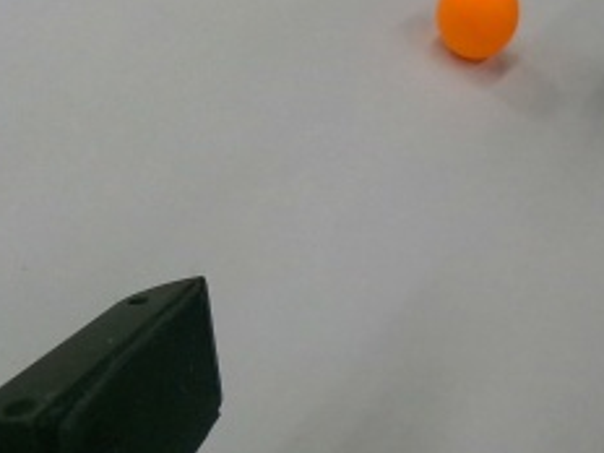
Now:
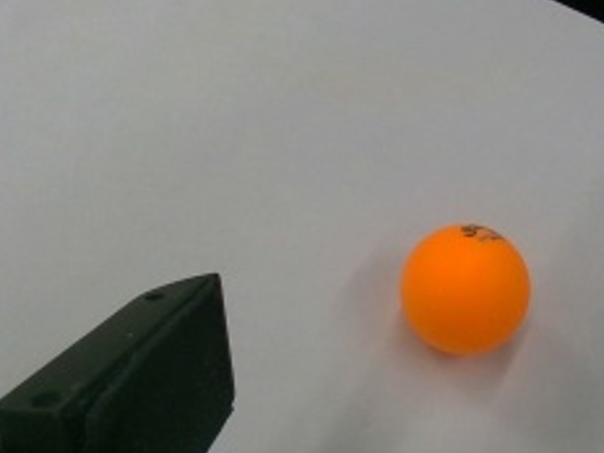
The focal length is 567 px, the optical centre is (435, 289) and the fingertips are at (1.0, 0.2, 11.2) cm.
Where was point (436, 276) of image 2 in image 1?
out of view
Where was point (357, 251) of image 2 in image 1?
[408, 11]
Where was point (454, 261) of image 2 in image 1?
out of view
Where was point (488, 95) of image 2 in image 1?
out of view
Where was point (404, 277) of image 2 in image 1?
[440, 3]
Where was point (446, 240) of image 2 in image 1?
out of view
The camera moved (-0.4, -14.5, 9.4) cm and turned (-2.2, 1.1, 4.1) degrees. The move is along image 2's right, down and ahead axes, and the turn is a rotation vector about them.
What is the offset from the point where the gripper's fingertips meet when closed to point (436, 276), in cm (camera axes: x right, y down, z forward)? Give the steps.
In image 1: out of view, so can't triangulate
Depth: about 16.3 cm
Right of the camera = (x - centre x) * depth / focal length = (436 - 435) * 16.3 / 567 = 0.0 cm
Down from the camera = (y - centre y) * depth / focal length = (276 - 289) * 16.3 / 567 = -0.4 cm
Offset = (right, down, depth) - fingertips = (0.0, -0.4, 16.3) - (1.0, 0.2, 11.2) = (-1.0, -0.6, 5.1) cm
Between the fingers? no
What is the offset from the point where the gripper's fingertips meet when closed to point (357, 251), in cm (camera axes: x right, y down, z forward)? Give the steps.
In image 1: (408, 11)
Lens distortion: small
With the camera's turn undone = (408, 11) rotated by (2.2, -1.1, -4.1) degrees = (375, -14)
Parallax in y = -14 - 251 = -265 px
Pixels from centre = -14 - 289 = -303 px
Depth = (focal length * move down - pixels from centre * move ahead) / parallax = (567 * (-14.5) - (-303) * 9.4) / (-265) = (-8221.5 - (-2848.2)) / (-265) = -5373.3 / (-265) = 20.3 cm
Right of the camera = (x - centre x) * depth / focal length = (357 - 435) * 20.3 / 567 = -2.8 cm
Down from the camera = (y - centre y) * depth / focal length = (251 - 289) * 20.3 / 567 = -1.4 cm
Offset = (right, down, depth) - fingertips = (-2.8, -1.4, 20.3) - (1.0, 0.2, 11.2) = (-3.8, -1.6, 9.1) cm
Between the fingers? no
